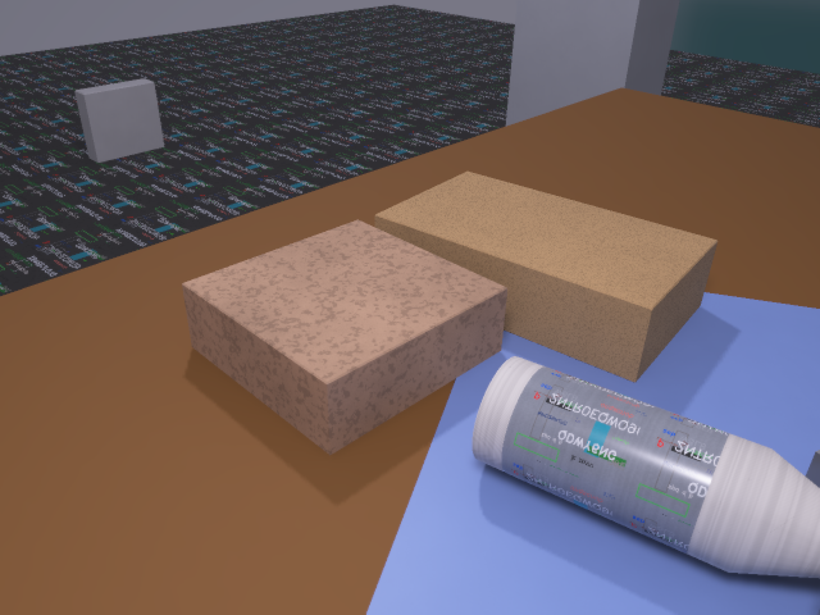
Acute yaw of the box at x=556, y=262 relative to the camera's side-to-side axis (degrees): 38
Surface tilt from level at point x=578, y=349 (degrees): 90
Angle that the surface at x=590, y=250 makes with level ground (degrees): 0
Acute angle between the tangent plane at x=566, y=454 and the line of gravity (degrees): 25
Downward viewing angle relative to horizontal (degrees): 31
